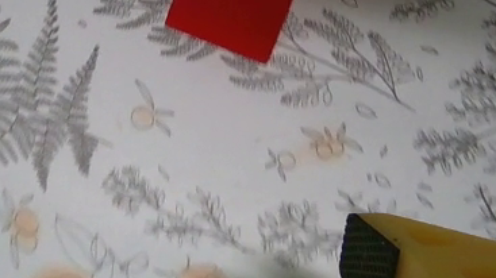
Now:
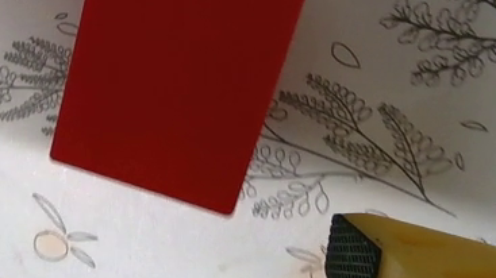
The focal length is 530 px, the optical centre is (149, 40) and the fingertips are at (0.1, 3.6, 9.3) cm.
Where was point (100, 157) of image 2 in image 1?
[193, 23]
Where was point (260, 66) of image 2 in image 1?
out of view
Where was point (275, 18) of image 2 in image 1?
out of view
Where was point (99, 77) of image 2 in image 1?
out of view
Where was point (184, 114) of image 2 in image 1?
[244, 1]
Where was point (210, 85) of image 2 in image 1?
out of view
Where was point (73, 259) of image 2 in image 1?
[156, 128]
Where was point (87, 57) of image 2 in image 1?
out of view
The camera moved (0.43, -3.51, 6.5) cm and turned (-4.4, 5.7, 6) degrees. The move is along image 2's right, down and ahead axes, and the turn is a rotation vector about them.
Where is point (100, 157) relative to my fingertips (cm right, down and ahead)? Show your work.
Same point in image 1: (193, 23)
Lens distortion: small
Corrected for the turn = (193, 23) rotated by (4.4, -5.7, -6) degrees = (136, -20)
Disparity in y = -20 - 157 = -177 px
Pixels from centre = -20 - 40 = -60 px
Depth = (focal length · move down - pixels from centre · move ahead) / disparity = (530 · (-3.51) - (-60) · 6.5) / (-177) = (-1860.3 - (-390)) / (-177) = -1470.3 / (-177) = 8.3 cm
Right of the camera = (x - centre x) · depth / focal length = (100 - 149) · 8.3 / 530 = -0.8 cm
Down from the camera = (y - centre y) · depth / focal length = (157 - 40) · 8.3 / 530 = 1.8 cm
From the fingertips = (right, down, depth) - fingertips = (-0.8, 1.8, 8.3) - (0.1, 3.6, 9.3) = (-0.9, -1.8, -1.0) cm
If I closed now, would that point be between the fingertips? no
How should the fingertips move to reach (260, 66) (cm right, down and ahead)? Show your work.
Same point in image 1: out of view, so can't triangulate
Estimated depth ≈ 7.9 cm
Right of the camera = (x - centre x) · depth / focal length = (260 - 149) · 7.9 / 530 = 1.7 cm
Down from the camera = (y - centre y) · depth / focal length = (66 - 40) · 7.9 / 530 = 0.4 cm
From the fingertips = (right, down, depth) - fingertips = (1.7, 0.4, 7.9) - (0.1, 3.6, 9.3) = (1.6, -3.2, -1.4) cm
If I closed now, would that point be between the fingertips? no
